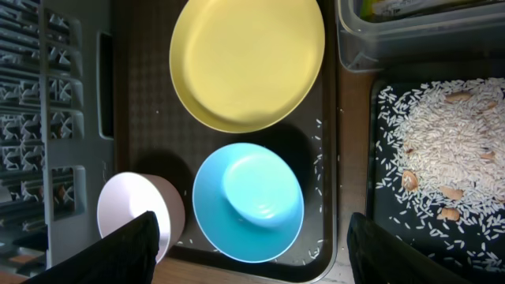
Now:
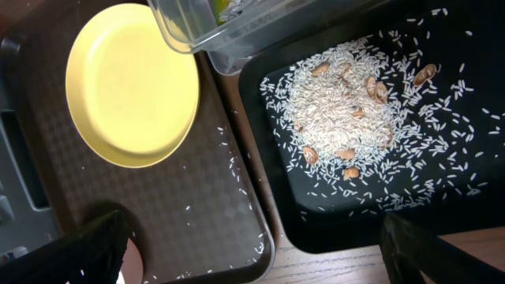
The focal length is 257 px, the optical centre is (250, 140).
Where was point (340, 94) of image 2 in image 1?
[475, 130]
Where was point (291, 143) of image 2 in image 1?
[391, 162]
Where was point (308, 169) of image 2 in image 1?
[400, 193]
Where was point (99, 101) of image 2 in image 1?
[199, 53]
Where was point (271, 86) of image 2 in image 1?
[392, 97]
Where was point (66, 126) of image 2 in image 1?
[155, 67]
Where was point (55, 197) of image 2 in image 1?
[120, 131]
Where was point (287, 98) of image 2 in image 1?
[406, 114]
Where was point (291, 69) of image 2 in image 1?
[422, 86]
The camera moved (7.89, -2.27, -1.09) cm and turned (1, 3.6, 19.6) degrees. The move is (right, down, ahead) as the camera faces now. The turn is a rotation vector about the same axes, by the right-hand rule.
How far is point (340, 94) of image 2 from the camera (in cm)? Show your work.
Match in image 1: (475, 130)
Lens distortion: small
Corrected for the turn = (475, 130) rotated by (-1, -3.6, -19.6) degrees = (433, 66)
Parallax in x = 433 − 340 = 93 px
Pixels from centre = 433 − 250 = 183 px
Depth = (focal length × move right − pixels from centre × move ahead) ÷ parallax = (257 × 7.89 − 183 × (-1.09)) ÷ 93 = (2027.73 − (-199.47)) ÷ 93 = 2227.2 ÷ 93 = 23.9 cm
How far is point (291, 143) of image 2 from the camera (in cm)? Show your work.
Match in image 1: (391, 162)
Lens distortion: small
Corrected for the turn = (391, 162) rotated by (-1, -3.6, -19.6) degrees = (371, 121)
Parallax in x = 371 − 291 = 80 px
Pixels from centre = 371 − 250 = 121 px
Depth = (focal length × move right − pixels from centre × move ahead) ÷ parallax = (257 × 7.89 − 121 × (-1.09)) ÷ 80 = (2027.73 − (-131.89)) ÷ 80 = 2159.62 ÷ 80 = 27.0 cm
